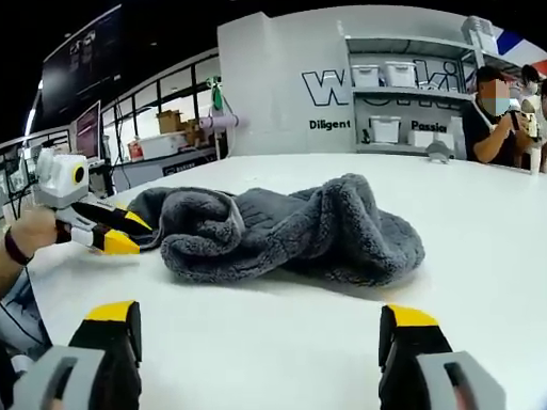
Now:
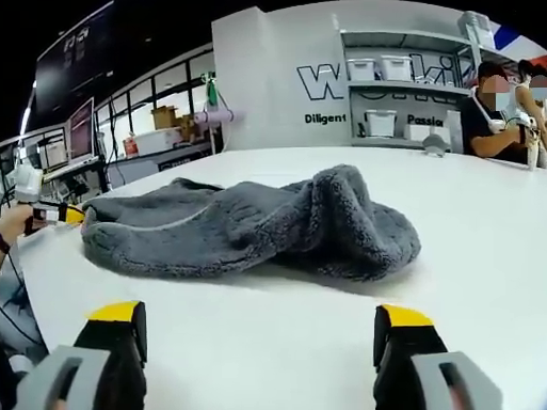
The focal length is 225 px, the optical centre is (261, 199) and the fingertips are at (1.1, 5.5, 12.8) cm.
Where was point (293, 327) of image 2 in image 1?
[303, 331]
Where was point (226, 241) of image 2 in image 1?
[239, 248]
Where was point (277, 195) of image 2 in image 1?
[287, 203]
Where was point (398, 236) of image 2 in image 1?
[403, 243]
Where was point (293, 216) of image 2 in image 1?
[304, 223]
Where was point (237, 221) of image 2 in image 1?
[248, 227]
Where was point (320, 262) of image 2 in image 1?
[328, 267]
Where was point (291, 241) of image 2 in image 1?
[302, 248]
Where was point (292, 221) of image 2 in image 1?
[303, 229]
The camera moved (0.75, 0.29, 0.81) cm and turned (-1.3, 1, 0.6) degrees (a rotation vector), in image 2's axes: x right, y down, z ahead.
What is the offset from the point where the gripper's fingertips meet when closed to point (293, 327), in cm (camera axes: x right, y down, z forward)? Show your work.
Same point in image 1: (303, 331)
Lens distortion: too large to triangulate
Estimated depth ≈ 14.0 cm
Right of the camera ≈ 2.3 cm
Down from the camera ≈ 9.1 cm
From the fingertips = (right, down, depth) - fingertips = (2.3, 9.1, 14.0) - (1.1, 5.5, 12.8) = (1.2, 3.6, 1.2) cm
Would closing now pinch that exact spot? no
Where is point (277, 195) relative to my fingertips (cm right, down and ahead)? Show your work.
Same point in image 1: (287, 203)
Lens distortion: small
Corrected for the turn = (287, 203) rotated by (1.3, -1, -0.6) degrees = (283, 198)
Shift in x = 283 - 277 = 6 px, too small to triangulate
Estimated depth ≈ 25.3 cm
Right of the camera = (x - centre x) × depth / focal length = (277 - 261) × 25.3 / 225 = 1.8 cm
Down from the camera = (y - centre y) × depth / focal length = (195 - 199) × 25.3 / 225 = -0.4 cm
From the fingertips = (right, down, depth) - fingertips = (1.8, -0.4, 25.3) - (1.1, 5.5, 12.8) = (0.7, -5.9, 12.5) cm
Would closing now pinch that exact spot? no
